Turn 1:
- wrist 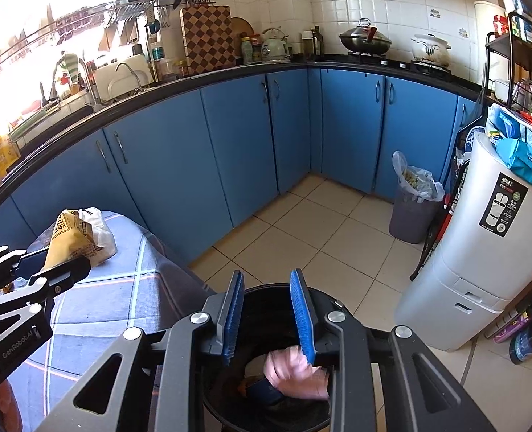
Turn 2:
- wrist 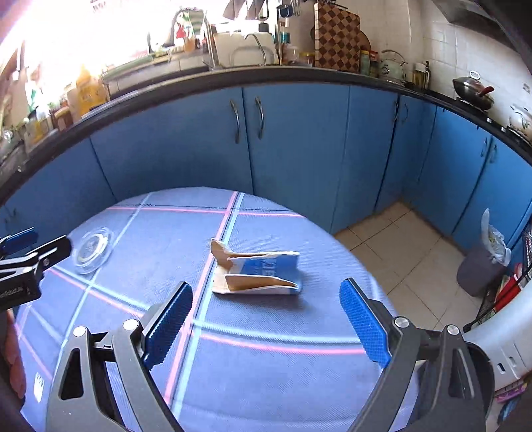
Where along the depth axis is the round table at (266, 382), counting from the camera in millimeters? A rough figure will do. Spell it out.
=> one hundred twenty-two millimetres
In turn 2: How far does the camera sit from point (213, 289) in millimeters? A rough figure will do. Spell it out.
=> one hundred eighty-six millimetres
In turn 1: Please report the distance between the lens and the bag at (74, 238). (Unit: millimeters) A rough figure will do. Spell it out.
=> one hundred sixteen millimetres
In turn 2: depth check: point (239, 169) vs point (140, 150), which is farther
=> point (239, 169)
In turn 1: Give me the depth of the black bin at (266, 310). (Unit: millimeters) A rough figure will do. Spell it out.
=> three hundred thirty-seven millimetres
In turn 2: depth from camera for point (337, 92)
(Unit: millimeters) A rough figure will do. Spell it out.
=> five hundred eleven millimetres
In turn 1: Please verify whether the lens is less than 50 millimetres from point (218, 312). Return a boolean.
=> false
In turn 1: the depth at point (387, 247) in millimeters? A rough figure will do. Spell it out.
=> nine hundred eighty-five millimetres
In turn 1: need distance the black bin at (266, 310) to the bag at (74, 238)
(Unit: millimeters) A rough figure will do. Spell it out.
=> two hundred ninety-five millimetres
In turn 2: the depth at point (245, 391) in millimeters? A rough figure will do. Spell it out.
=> one hundred seventeen millimetres
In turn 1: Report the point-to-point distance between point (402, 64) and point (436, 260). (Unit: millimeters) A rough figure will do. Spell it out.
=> nine hundred ninety-five millimetres
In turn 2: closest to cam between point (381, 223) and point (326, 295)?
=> point (326, 295)
